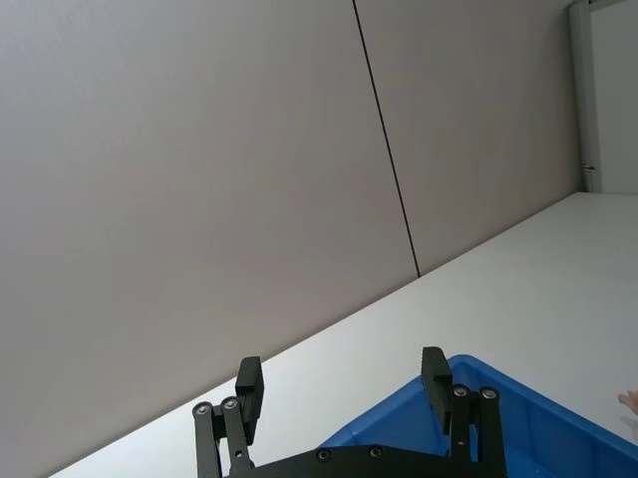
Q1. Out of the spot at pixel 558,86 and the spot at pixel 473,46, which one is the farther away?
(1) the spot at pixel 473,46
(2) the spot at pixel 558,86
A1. 2

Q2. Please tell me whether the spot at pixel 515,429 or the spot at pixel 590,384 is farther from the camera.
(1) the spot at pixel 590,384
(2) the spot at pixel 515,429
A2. 1

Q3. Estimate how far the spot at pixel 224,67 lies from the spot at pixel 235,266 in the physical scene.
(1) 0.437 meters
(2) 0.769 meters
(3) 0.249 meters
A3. 3

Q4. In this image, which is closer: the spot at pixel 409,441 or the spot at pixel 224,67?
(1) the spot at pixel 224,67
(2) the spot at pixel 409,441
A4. 2

